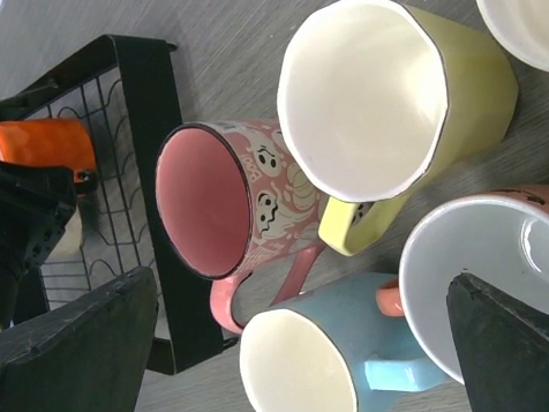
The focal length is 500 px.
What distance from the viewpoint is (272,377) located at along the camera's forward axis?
0.281 meters

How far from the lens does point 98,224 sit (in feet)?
1.891

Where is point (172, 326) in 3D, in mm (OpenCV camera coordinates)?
(-81, 97, 405)

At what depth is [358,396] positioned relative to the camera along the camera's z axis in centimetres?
23.0

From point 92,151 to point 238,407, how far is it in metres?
0.307

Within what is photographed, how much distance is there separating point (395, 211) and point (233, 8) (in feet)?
0.761

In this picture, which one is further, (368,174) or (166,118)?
(166,118)

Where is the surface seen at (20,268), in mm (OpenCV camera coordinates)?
(-185, 46, 375)

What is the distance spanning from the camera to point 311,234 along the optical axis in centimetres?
29.4

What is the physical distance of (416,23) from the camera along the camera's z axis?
0.177m

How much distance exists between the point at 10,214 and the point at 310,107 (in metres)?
0.276

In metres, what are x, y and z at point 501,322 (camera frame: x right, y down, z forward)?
(0.049, 0.025, 0.104)

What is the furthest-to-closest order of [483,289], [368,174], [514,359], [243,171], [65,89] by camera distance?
[65,89] → [243,171] → [368,174] → [483,289] → [514,359]

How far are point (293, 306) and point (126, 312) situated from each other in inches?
5.44

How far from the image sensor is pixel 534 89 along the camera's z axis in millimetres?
253

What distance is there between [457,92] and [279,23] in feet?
0.719

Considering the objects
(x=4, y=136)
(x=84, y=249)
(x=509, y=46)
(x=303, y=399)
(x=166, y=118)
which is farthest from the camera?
(x=84, y=249)

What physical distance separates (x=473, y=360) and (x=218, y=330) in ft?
1.124

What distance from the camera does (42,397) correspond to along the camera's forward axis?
0.284 feet

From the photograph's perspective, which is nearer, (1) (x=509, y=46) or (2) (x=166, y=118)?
(1) (x=509, y=46)

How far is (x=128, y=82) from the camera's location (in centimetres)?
40.2

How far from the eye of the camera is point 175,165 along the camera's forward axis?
29.7 centimetres

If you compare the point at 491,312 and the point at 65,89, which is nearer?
the point at 491,312
